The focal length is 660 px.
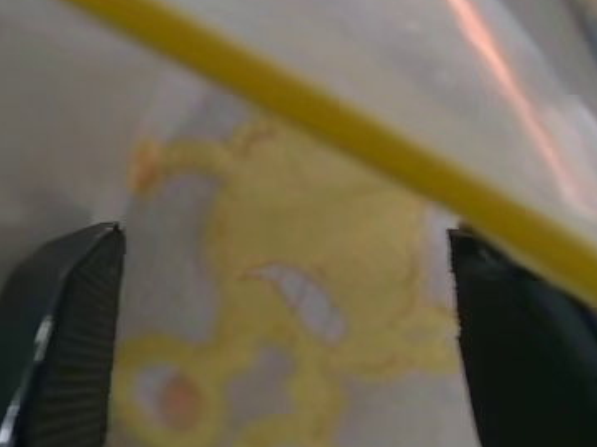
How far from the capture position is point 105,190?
110mm

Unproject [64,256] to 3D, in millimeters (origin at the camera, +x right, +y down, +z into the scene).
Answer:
(-29, 4, 78)

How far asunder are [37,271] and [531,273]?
0.06 m

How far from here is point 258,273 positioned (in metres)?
0.12

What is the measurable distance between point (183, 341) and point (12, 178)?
4.0 centimetres

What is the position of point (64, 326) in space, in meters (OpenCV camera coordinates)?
(-0.025, 0.011, 0.067)

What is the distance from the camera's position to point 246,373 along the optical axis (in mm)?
112

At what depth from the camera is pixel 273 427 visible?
11.1 centimetres

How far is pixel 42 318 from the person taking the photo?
0.217 ft

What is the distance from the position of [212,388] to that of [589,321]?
57 mm

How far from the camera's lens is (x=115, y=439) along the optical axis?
94 mm

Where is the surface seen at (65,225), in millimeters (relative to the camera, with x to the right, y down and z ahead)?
(-39, 0, 107)

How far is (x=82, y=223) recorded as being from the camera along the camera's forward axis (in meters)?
0.11

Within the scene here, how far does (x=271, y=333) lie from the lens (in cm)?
11.9

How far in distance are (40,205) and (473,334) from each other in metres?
0.06

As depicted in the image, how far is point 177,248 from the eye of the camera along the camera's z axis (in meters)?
0.12
